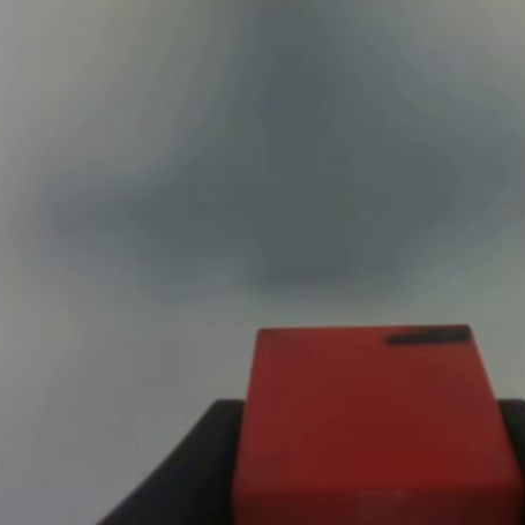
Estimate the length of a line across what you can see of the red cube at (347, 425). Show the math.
Actual span ≈ 4.0 cm
Opposite edges: (242, 425), (502, 425)
Span in pixels = 502 − 242 = 260 px
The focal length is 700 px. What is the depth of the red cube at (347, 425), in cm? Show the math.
Depth = focal length × actual span ÷ span in pixels = 700 × 4.0 ÷ 260 = 10.8 cm
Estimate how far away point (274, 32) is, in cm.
17.7
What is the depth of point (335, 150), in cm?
18.8
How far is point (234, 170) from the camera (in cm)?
18.5
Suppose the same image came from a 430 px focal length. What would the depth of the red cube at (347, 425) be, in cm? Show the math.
Depth = focal length × actual span ÷ span in pixels = 430 × 4.0 ÷ 260 = 6.6 cm
